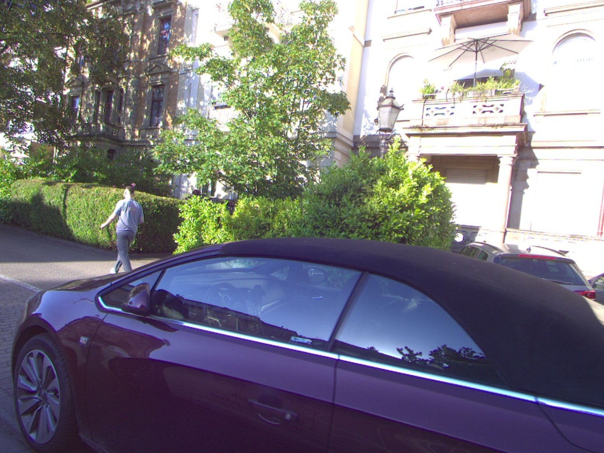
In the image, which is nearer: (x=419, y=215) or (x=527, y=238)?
(x=419, y=215)

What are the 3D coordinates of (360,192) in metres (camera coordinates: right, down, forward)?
(1.06, -0.59, 6.99)

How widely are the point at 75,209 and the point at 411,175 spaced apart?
30.1ft

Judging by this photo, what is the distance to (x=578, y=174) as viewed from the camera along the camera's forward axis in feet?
37.5

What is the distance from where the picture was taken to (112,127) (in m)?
22.0

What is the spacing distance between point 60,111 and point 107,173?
6367 mm

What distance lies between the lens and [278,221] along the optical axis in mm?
7640

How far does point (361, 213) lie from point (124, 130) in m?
20.4

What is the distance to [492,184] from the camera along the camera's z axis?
12429 mm

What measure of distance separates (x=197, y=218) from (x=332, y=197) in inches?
153

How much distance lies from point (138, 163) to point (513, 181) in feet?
52.3

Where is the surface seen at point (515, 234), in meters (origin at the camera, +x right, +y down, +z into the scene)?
(6.02, 0.22, 10.80)

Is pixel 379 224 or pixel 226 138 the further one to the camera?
pixel 226 138

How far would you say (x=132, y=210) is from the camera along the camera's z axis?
288 inches

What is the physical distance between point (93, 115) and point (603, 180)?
2616cm

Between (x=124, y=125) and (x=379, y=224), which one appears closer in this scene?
(x=379, y=224)

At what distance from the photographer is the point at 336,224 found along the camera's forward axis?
22.0 feet

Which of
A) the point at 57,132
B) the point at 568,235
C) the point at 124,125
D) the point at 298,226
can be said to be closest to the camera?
the point at 298,226

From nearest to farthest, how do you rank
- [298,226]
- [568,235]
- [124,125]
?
[298,226] → [568,235] → [124,125]

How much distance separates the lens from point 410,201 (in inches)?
265

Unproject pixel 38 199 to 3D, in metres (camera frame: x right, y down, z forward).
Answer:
(-8.13, -0.79, 11.77)

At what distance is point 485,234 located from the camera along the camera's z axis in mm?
11104

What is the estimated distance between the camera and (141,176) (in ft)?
71.3
